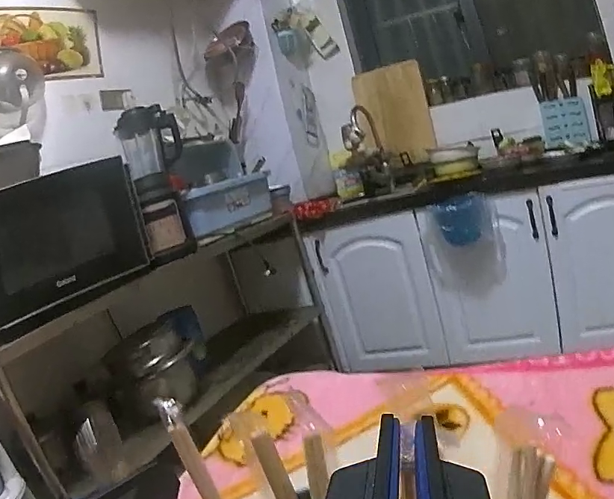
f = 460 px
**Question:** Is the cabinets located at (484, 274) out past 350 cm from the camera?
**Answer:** No

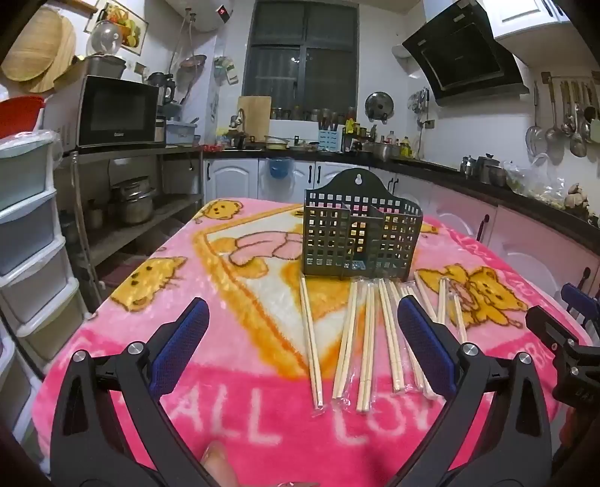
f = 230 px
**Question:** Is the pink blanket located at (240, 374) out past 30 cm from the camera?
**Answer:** No

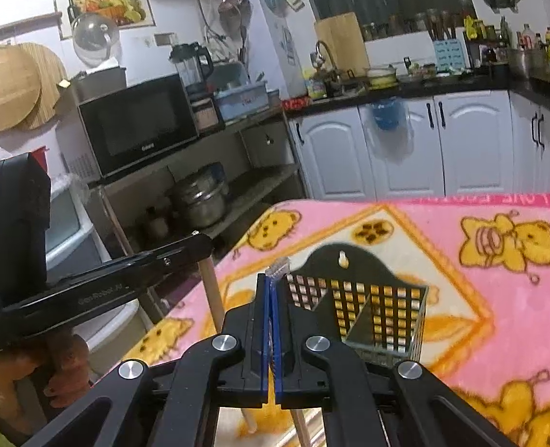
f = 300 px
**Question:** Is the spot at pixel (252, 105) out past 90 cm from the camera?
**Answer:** Yes

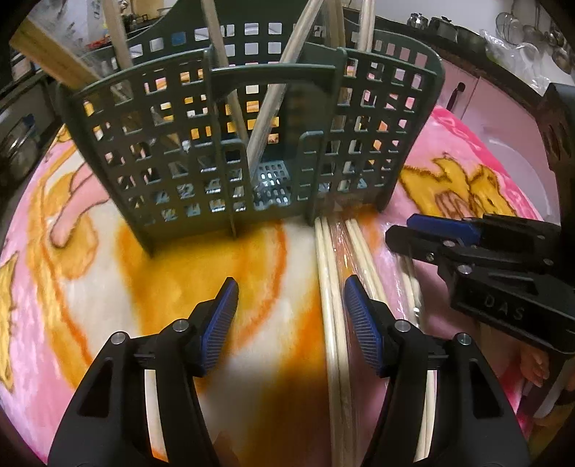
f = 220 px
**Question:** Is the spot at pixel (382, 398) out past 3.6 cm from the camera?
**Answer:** Yes

